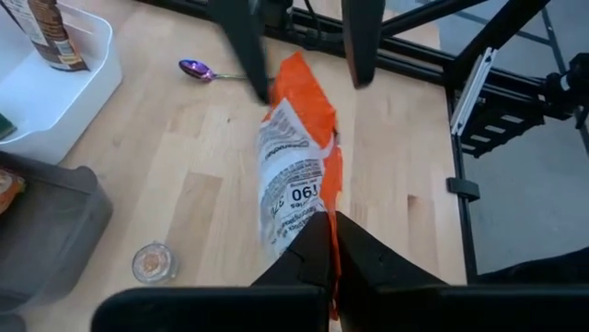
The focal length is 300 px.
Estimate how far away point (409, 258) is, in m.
0.422
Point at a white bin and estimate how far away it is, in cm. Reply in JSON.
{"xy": [53, 100], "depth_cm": 39.8}
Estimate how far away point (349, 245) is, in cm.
7.7
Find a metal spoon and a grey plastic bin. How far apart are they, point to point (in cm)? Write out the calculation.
Metal spoon: at (193, 67), depth ≈ 44.9 cm
Grey plastic bin: at (56, 218), depth ≈ 34.1 cm
Difference in the image plane ≈ 24.3 cm
Depth difference = 44.9 − 34.1 = 10.8 cm
Distance = √(difference in the image plane² + depth difference²) = √(24.3² + 10.8²) = 26.6 cm
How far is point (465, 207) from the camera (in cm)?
48.1
